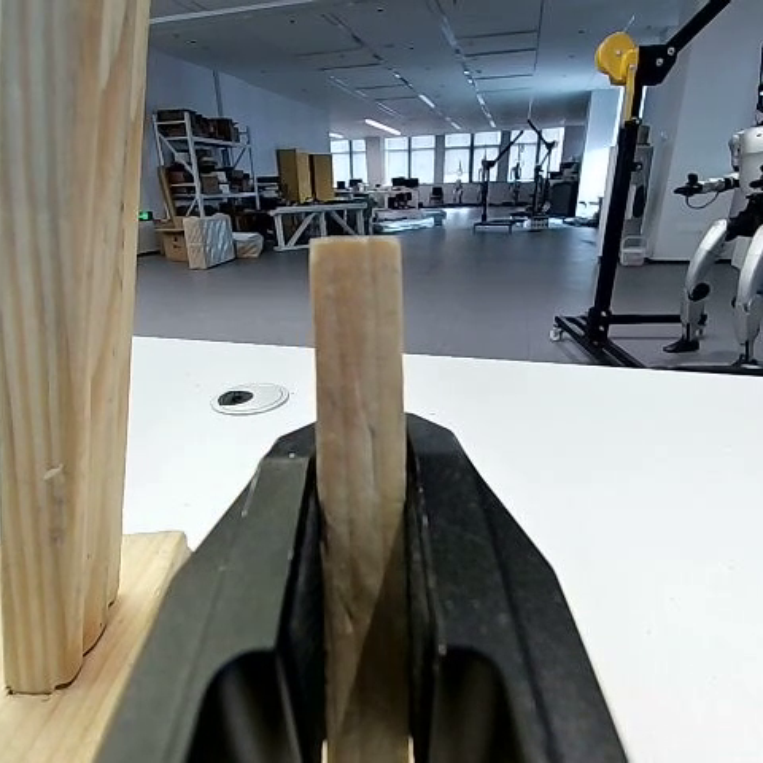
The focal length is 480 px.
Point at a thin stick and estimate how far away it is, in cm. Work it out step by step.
Position in the image: (356, 271)
Opposite edges: (322, 501), (405, 498)
Apparent size = √((405 - 322)² + (501 - 498)²) = 83 px
True size ≈ 1.2 cm
Distance = focal length · true size / apparent size = 480 · 1.2 / 83 = 6.9 cm
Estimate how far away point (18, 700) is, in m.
0.12
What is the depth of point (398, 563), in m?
0.07
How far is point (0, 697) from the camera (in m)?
0.12
